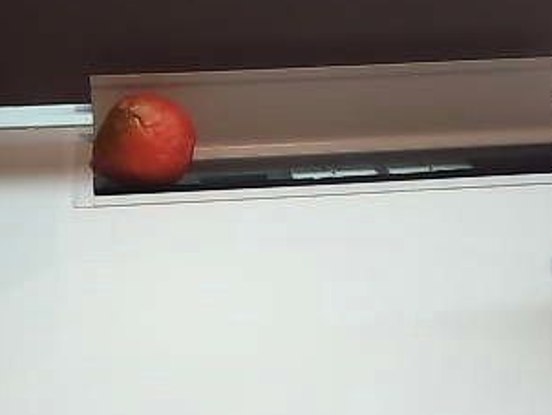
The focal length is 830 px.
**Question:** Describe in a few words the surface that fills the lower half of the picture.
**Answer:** Plain, smooth white surface

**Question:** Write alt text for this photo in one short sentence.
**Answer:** A round red fruit sits at the left end of a narrow recess above a plain white surface.

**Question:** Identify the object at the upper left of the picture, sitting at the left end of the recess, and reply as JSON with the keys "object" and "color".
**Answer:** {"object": "round fruit, resembling a pomegranate", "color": "red"}

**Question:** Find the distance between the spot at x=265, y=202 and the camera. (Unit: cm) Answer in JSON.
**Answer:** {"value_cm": 56.2}

